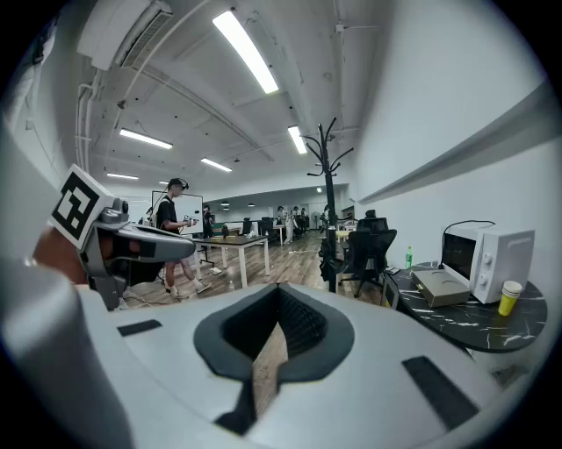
- which of the spot at 225,108 and the spot located at 327,253 does the camera see from farther away
Return JSON.
- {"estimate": "spot at 225,108"}
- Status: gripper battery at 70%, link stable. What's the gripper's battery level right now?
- The gripper's battery is at 70%.
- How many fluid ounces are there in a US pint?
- 16 fluid ounces
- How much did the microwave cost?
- I can't tell the microwave's price from a photo.
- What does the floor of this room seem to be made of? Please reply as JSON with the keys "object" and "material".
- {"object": "floor", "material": "wood or wood-look planks"}
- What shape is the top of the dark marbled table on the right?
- The tabletop looks rounded, like a circle or an oval.
- How far is the spot at 279,233 from where the picture was taken, in metres? Return JSON.
- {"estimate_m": 5.15}
